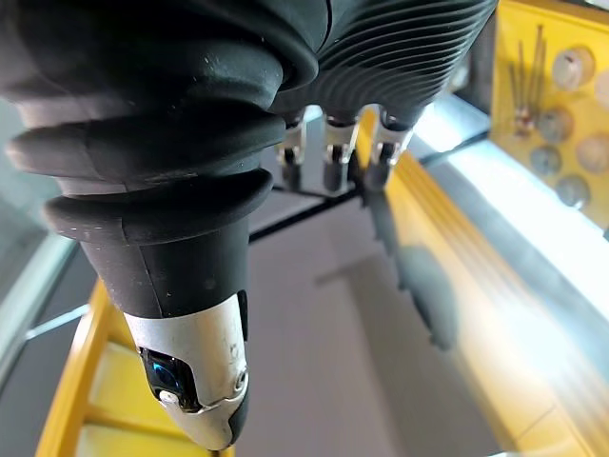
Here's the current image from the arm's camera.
camera range to the spot at pixel <190, 209> ... 62 mm
camera range to the spot at pixel <233, 223> ... 73 mm
camera range to the spot at pixel <29, 33> ... 40 mm
camera range to the spot at pixel <181, 297> ... 75 mm
camera range to the spot at pixel <203, 366> ... 83 mm
